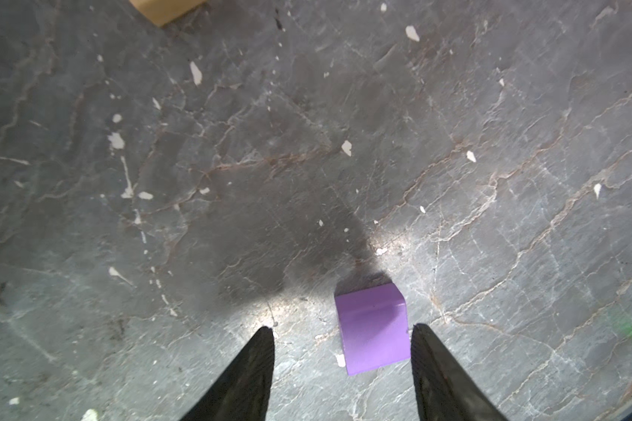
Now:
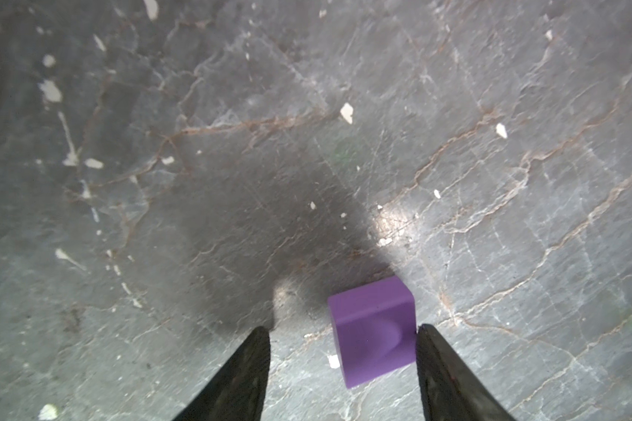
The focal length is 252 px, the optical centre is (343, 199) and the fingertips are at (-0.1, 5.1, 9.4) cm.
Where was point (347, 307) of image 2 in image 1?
[348, 307]
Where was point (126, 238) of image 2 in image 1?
[168, 256]
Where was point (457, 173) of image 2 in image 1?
[438, 192]
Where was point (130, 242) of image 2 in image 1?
[170, 259]
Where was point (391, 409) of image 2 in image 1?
[394, 405]
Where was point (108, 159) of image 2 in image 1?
[157, 191]
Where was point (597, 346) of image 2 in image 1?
[573, 339]
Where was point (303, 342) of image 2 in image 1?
[314, 343]
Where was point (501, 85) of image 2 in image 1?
[467, 121]
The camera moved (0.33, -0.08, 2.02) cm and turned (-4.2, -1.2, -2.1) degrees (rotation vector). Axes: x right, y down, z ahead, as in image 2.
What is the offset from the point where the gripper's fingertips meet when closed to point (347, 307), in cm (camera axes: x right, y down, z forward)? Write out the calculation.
Same point in image 1: (348, 307)
Lens distortion: small
Without the rotation = (348, 307) rotated by (4.2, 1.2, 2.1) degrees = (350, 286)
Shift in y = 286 - 307 = -21 px
Pixels from centre = 286 - 199 = 87 px
Depth = (focal length × move down - pixels from centre × move ahead) / shift = (252 × (-0.08) - 87 × 2.02) / (-21) = (-20.16 - 175.74) / (-21) = -195.9 / (-21) = 9.3 cm
Right of the camera ≈ 0.1 cm
Down from the camera ≈ 3.7 cm
From the fingertips = (right, down, depth) - fingertips = (0.1, 3.7, 9.3) - (-0.1, 5.1, 9.4) = (0.2, -1.4, -0.1) cm
Would the fingertips close on that exact spot? maybe
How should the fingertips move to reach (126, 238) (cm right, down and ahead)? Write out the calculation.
Same point in image 1: (168, 256)
Lens distortion: small
Without the rotation = (168, 256) rotated by (4.2, 1.2, 2.1) degrees = (176, 230)
Shift in x = 176 - 126 = 50 px
Pixels from centre = 176 - 343 = -167 px
Depth = (focal length × move right - pixels from centre × move ahead) / shift = (252 × 0.33 - (-167) × 2.02) / 50 = (83.16 - (-337.34)) / 50 = 420.5 / 50 = 8.4 cm
Right of the camera = (x - centre x) × depth / focal length = (126 - 343) × 8.4 / 252 = -7.2 cm
Down from the camera = (y - centre y) × depth / focal length = (238 - 199) × 8.4 / 252 = 1.3 cm
From the fingertips = (right, down, depth) - fingertips = (-7.2, 1.3, 8.4) - (-0.1, 5.1, 9.4) = (-7.1, -3.8, -1.0) cm
Would the fingertips close on that exact spot? no
